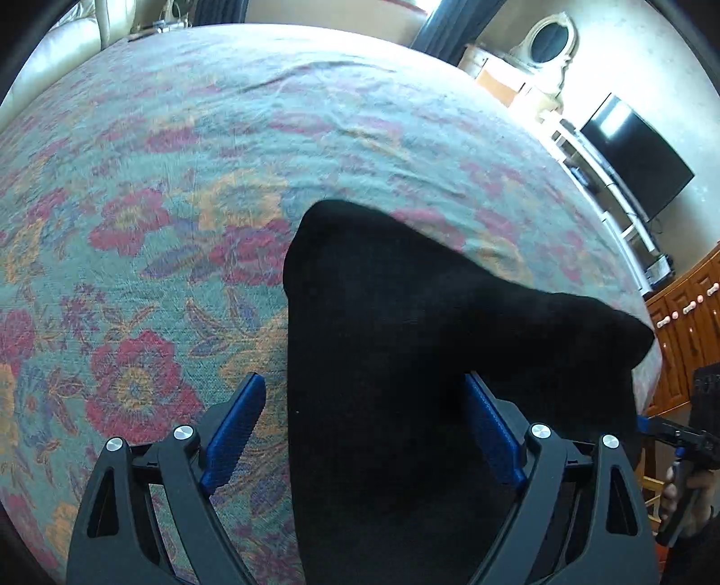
What depth would a depth sensor at the camera report for the spot at pixel [412, 443]? Round it.
Answer:
around 11 cm
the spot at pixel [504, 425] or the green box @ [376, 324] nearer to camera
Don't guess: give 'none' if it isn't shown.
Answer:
none
